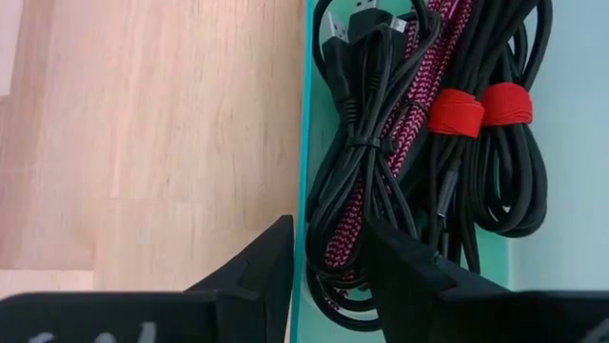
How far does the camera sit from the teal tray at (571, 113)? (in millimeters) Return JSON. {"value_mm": 177}
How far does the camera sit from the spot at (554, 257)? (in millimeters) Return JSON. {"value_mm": 164}
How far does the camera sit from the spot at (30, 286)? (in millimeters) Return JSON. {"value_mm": 135}
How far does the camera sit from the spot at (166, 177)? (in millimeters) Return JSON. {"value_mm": 148}
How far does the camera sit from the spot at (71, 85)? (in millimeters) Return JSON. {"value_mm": 148}
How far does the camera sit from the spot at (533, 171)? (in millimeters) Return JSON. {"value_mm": 132}
